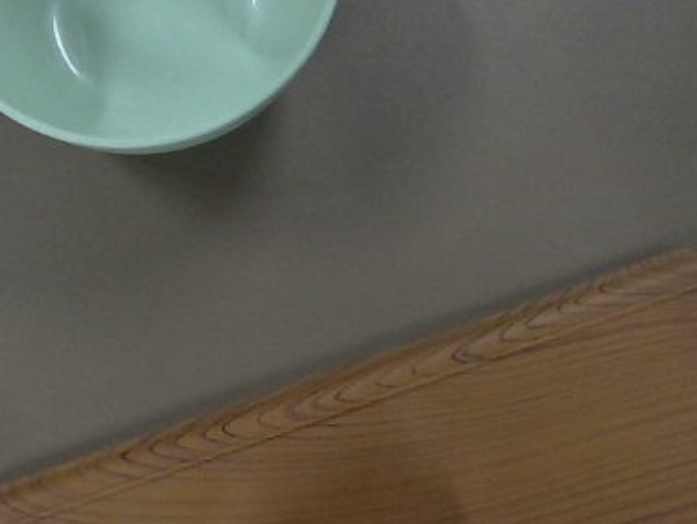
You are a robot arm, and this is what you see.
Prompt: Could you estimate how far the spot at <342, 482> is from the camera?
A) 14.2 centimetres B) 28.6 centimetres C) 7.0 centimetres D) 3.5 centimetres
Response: B) 28.6 centimetres

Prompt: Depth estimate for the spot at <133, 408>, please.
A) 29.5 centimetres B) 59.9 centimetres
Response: A) 29.5 centimetres

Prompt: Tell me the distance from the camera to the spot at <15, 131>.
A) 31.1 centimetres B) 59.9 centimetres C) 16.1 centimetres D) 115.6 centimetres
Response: A) 31.1 centimetres

